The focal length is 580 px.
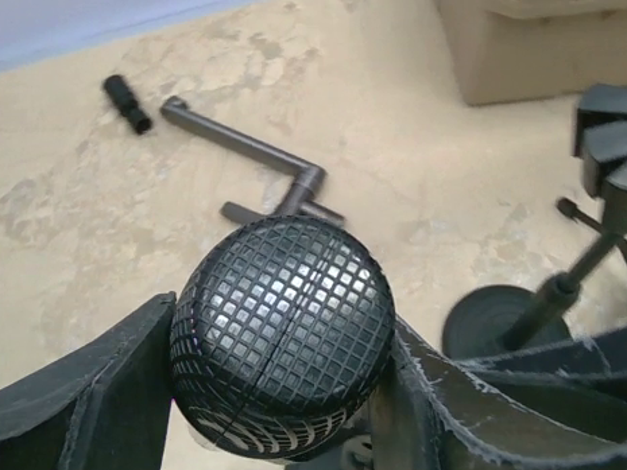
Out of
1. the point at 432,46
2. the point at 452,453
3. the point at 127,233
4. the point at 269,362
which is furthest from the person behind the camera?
the point at 432,46

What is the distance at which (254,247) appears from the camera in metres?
0.115

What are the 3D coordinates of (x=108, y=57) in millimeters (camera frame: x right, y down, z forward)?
(-241, -209, 666)

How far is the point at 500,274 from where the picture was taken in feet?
1.759

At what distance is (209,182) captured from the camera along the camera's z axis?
1.928 ft

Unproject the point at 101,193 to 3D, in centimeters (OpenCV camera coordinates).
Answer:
(-21.6, -4.3, 58.6)

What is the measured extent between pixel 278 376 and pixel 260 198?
47.7 cm

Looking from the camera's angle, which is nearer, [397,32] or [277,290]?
[277,290]

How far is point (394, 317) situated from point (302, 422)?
0.027 m

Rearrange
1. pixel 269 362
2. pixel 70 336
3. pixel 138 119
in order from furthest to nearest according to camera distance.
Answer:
1. pixel 138 119
2. pixel 70 336
3. pixel 269 362

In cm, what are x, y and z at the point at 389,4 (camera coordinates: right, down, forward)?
(9.1, -27.8, 68.8)

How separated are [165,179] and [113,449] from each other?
0.521 m

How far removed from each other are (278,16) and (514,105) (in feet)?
0.962

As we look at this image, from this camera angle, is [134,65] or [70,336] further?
[134,65]

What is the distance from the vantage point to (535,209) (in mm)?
564

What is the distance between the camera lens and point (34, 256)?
55.8 cm

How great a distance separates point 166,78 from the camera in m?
0.650

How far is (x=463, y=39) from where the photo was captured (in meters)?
0.576

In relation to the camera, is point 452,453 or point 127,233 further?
point 127,233

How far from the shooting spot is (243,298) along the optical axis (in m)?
0.110

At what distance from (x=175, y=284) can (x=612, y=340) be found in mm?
419

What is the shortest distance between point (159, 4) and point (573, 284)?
57.1 cm

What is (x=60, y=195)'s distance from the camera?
587 millimetres
